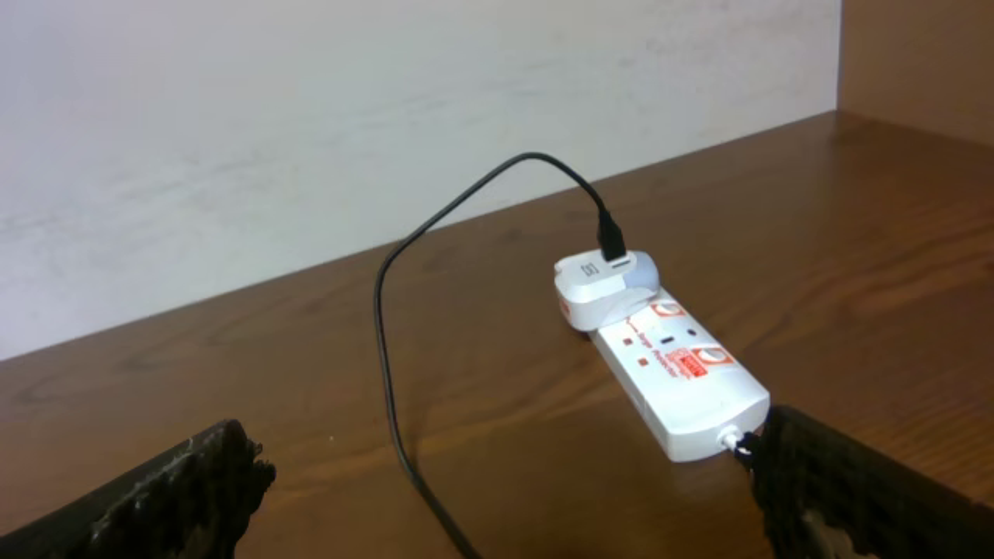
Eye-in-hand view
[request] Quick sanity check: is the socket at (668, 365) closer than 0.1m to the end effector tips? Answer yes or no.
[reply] no
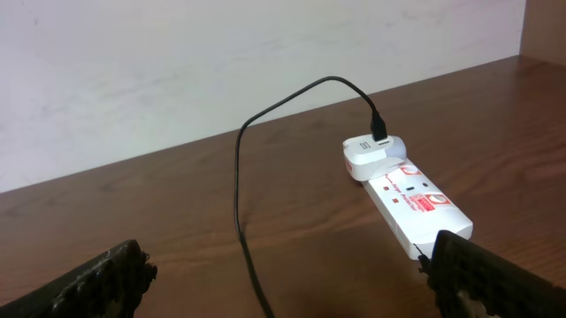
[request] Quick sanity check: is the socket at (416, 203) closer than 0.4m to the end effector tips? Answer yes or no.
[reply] yes
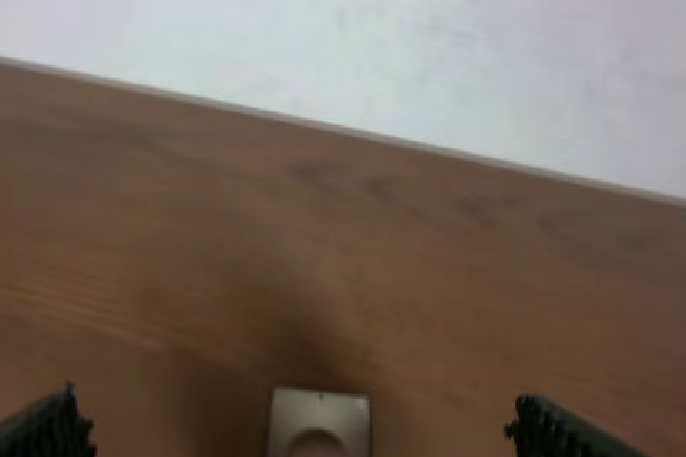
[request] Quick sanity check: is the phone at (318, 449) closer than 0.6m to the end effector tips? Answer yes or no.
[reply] yes
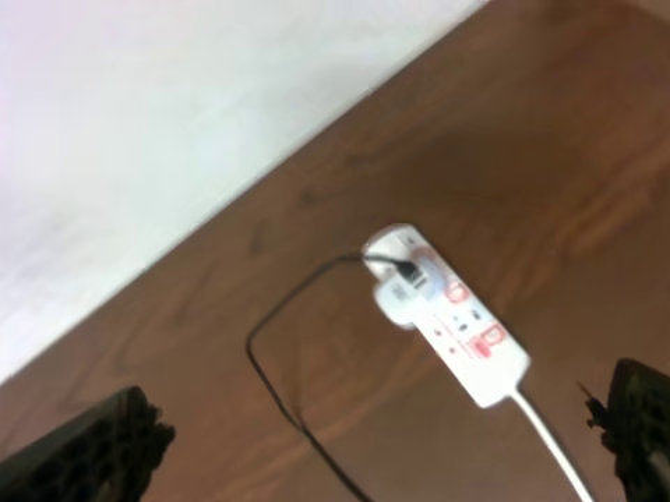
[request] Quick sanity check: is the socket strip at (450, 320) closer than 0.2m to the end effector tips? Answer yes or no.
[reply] no
